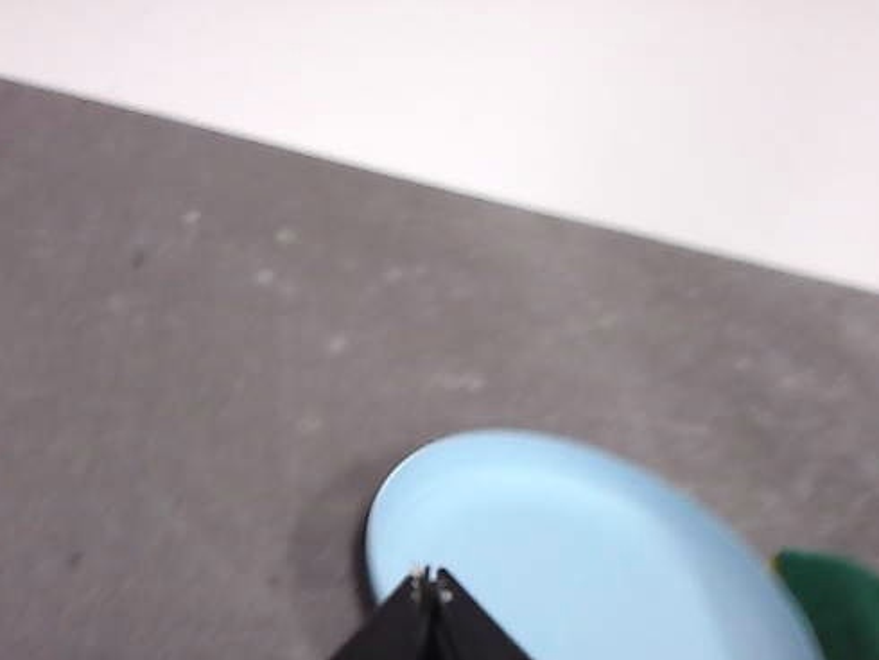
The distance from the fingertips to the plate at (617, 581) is 0.272 meters.
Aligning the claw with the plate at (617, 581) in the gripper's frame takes 0.089 meters to the right and 0.130 meters down.
